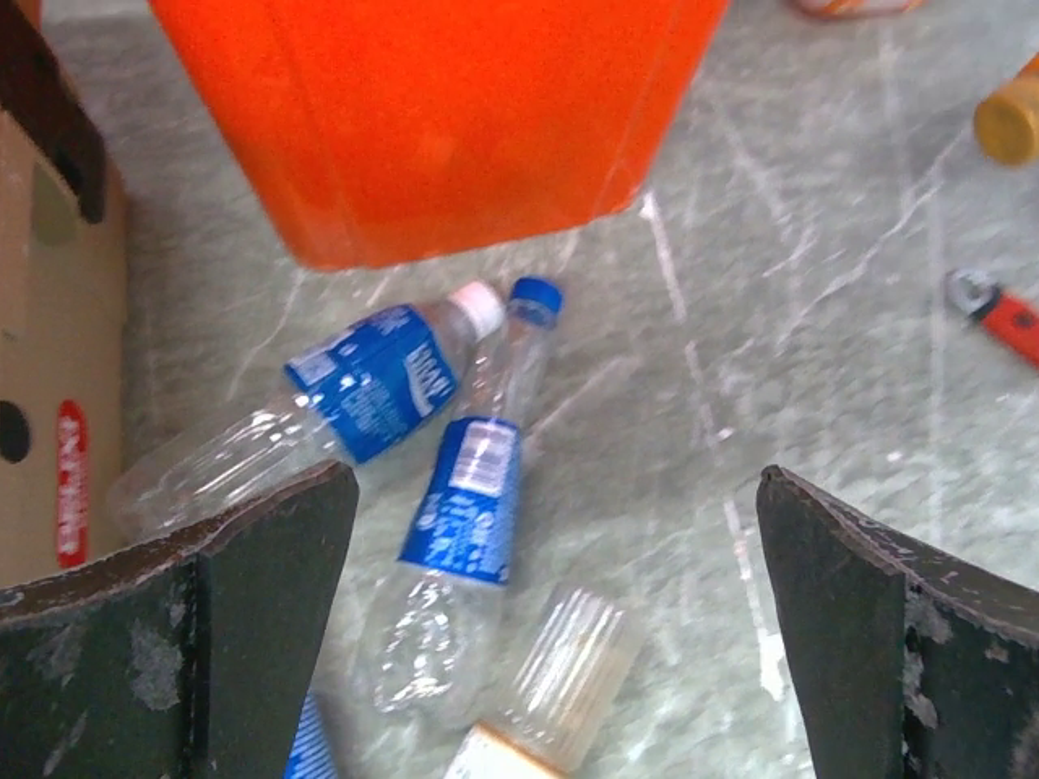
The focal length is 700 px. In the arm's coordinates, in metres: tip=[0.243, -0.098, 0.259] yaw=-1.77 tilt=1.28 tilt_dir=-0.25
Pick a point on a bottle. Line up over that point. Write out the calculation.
Bottle: at (370, 382)
Going straight down, the gripper lands at: (497, 588)
Error right in the picture: about -0.068 m
Error up in the picture: about 0.095 m
Picture right, in the arm's axes = (cos(yaw), sin(yaw)) = (cos(-1.77), sin(-1.77)) = (-0.198, -0.980)
Picture up, in the arm's axes = (-sin(yaw), cos(yaw)) = (0.980, -0.198)
Move = error right * picture right + error up * picture up = -0.068 * (-0.198, -0.980) + 0.095 * (0.980, -0.198) = (0.107, 0.048) m
Goal = tip + move = (0.243, -0.098) + (0.107, 0.048) = (0.350, -0.050) m
Length of the move = sqrt(0.107^2 + 0.048^2) = 0.117 m
Already lined up (within 0.02 m)? 0.117 >= 0.02, so no
